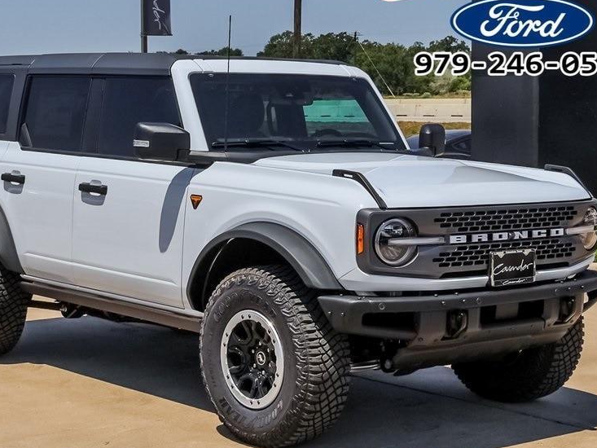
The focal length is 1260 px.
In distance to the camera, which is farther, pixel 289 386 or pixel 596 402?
pixel 596 402

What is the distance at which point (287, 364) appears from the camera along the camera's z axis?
19.0 ft

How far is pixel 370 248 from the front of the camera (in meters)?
5.58

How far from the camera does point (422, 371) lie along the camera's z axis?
791 centimetres

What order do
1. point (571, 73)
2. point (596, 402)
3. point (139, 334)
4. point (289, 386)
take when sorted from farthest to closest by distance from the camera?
point (571, 73) → point (139, 334) → point (596, 402) → point (289, 386)

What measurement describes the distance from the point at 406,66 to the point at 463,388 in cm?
6655

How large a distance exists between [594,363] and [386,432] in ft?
7.48

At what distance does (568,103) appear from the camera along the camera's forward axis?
529 inches

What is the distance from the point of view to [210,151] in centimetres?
664

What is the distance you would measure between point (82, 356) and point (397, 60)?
63.4 metres

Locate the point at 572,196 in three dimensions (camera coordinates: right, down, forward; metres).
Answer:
(1.38, -0.14, 6.34)

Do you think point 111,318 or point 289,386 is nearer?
point 289,386

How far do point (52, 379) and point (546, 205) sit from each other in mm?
3243

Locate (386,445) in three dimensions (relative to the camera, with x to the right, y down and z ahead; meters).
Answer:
(0.43, 1.07, 6.13)

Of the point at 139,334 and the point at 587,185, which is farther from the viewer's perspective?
the point at 587,185

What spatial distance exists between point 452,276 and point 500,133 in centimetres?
798

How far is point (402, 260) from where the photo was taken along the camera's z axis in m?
5.64

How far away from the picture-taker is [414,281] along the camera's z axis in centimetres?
568

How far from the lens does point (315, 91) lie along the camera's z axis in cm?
730

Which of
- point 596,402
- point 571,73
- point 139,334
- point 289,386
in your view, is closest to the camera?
point 289,386

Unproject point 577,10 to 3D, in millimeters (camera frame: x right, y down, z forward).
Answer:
(3002, -2296, 13608)

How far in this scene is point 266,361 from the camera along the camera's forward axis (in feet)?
19.8

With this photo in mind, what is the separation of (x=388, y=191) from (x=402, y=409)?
1652 millimetres
